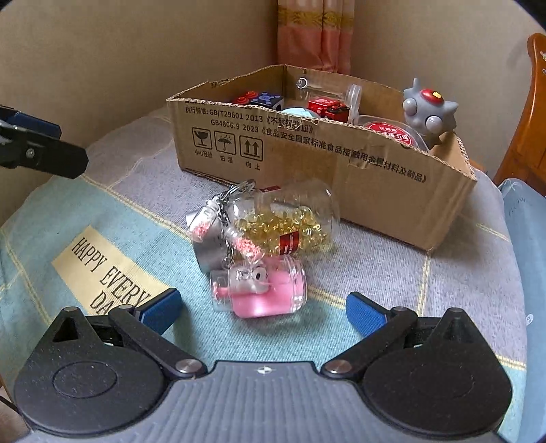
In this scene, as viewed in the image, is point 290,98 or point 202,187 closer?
point 202,187

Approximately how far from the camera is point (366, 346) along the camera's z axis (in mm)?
66

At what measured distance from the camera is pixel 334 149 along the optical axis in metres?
0.16

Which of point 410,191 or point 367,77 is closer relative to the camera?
point 410,191

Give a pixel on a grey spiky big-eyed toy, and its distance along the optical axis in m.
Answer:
(428, 111), 0.173 m

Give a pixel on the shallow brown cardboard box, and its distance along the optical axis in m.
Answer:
[320, 150], 0.163 m

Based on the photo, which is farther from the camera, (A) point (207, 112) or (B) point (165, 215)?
(B) point (165, 215)

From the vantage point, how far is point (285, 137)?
0.553 feet

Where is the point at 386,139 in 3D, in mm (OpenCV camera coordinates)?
(75, -58, 136)

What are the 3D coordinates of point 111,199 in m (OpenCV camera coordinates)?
(-0.151, -0.034, 0.218)

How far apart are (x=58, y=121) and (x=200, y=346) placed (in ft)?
1.34

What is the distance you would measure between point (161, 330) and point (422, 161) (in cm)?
17.6

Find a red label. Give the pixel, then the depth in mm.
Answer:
(289, 243), 142 mm

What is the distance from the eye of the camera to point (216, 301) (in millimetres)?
129

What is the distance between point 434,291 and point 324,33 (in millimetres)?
729

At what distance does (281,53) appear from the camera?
65.4 centimetres

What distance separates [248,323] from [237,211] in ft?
0.21

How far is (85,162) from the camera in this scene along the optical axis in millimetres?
117

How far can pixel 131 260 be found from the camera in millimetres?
171

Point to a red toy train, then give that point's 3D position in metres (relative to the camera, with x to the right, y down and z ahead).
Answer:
(327, 107), at (0.076, -0.152, 0.273)

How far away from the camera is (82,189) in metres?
0.23
